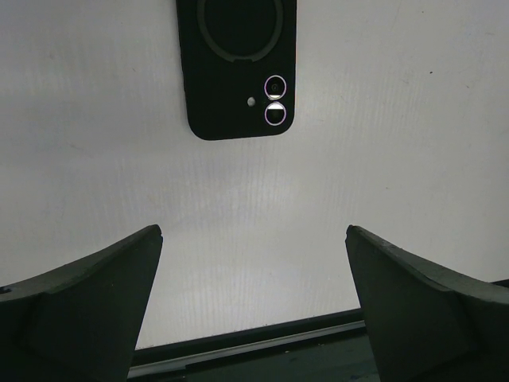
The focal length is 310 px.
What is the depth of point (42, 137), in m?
0.189
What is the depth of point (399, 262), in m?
0.097
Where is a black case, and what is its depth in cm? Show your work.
Pixel: (234, 47)
Endpoints: (182, 70), (294, 70)
Size in the image = 294 - 182 = 112 px
Real size ~ 7.4 cm
Distance = focal length * real size / size in the image = 310 * 7.4 / 112 = 20.5 cm
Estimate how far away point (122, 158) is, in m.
0.207
